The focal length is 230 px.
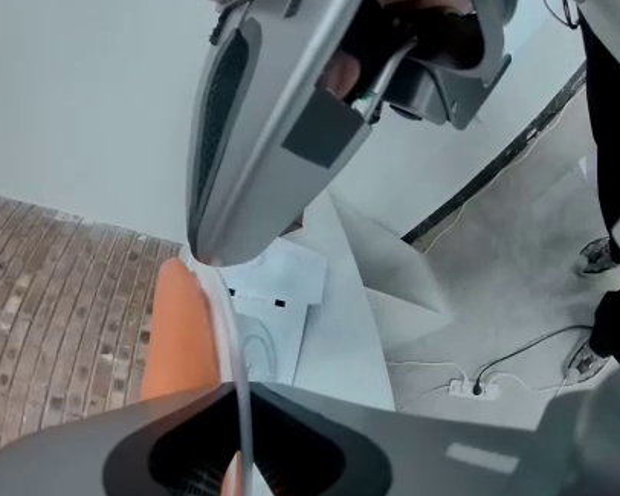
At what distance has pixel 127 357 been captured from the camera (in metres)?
0.487

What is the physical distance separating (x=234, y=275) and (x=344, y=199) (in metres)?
0.593

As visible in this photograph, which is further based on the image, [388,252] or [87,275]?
[388,252]

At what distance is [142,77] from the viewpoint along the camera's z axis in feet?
1.396

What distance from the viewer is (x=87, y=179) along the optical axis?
0.541 metres

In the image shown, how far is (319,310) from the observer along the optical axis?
432mm

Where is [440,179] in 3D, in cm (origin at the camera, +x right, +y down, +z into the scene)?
(49.9, -26.1, 86.3)

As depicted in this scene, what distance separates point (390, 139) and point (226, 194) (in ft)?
2.521

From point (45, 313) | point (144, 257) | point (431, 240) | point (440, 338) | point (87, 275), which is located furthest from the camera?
point (431, 240)

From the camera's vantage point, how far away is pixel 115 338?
1.619 feet

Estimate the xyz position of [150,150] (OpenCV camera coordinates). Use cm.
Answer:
(-46.0, -31.6, 56.8)

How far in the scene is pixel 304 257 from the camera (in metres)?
0.422

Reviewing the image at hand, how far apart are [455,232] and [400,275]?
0.339 metres

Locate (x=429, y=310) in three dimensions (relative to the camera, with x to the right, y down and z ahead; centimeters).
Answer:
(39.6, 19.2, 73.2)

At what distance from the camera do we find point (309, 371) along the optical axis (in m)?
0.391

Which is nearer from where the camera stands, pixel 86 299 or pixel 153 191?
pixel 86 299

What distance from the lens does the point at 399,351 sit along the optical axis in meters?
0.973

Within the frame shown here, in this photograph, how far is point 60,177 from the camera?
1.605 ft

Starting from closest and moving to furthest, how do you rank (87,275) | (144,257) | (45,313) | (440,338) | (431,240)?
(45,313)
(87,275)
(144,257)
(440,338)
(431,240)

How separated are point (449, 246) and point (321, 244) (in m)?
0.740

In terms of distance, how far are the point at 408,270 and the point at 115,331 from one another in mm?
1069

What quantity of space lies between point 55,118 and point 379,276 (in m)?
1.166

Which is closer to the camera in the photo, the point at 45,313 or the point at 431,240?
the point at 45,313
